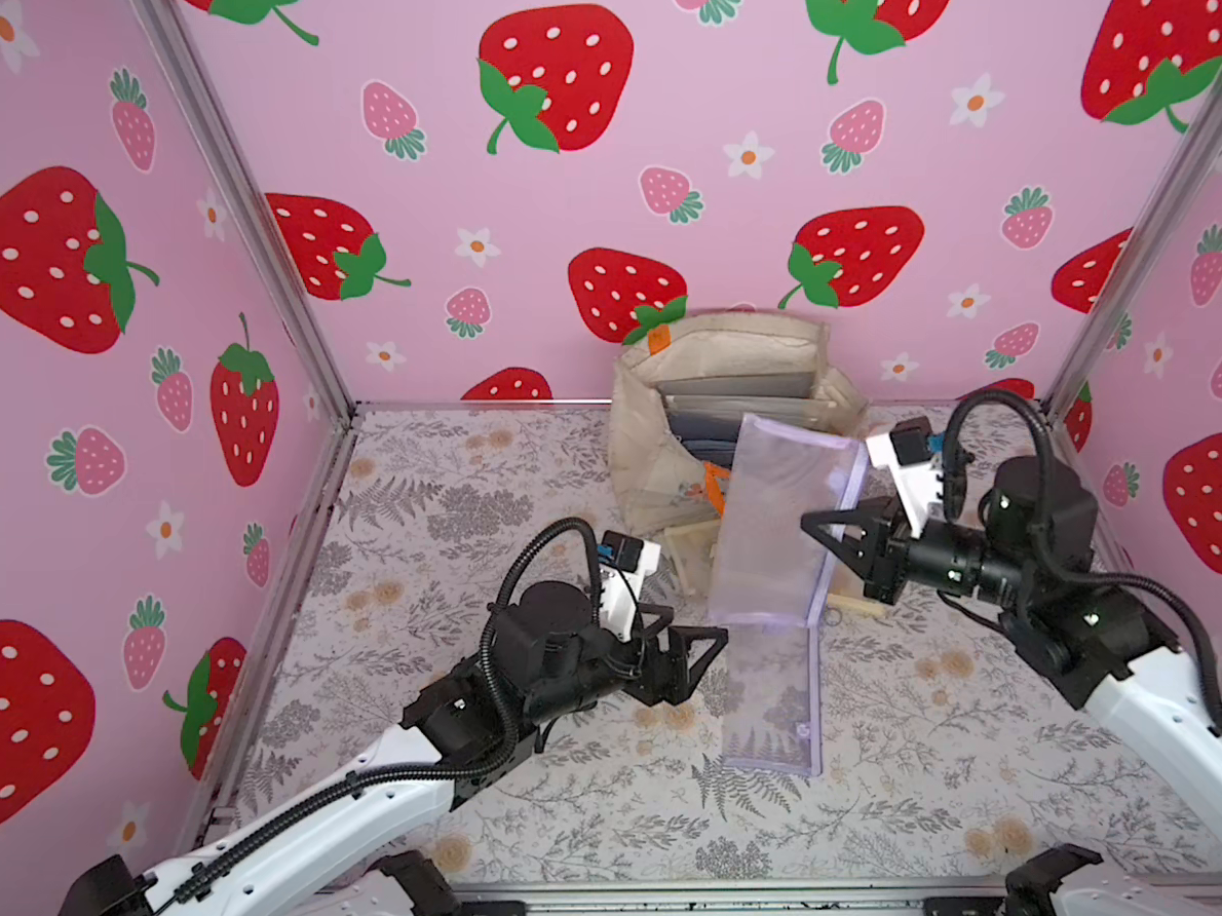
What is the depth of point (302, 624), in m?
0.989
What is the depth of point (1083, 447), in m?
1.221
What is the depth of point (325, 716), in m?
0.910
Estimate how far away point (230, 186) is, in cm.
93.7
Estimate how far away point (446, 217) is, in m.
1.026
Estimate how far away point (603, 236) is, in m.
1.049
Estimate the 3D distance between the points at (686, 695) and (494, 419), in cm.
70.1
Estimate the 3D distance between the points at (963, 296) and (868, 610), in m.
0.499
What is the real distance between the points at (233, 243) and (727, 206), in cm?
65.2
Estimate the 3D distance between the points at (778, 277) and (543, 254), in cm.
34.2
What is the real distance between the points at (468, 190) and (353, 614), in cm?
58.3
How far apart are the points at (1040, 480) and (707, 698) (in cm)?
53.8
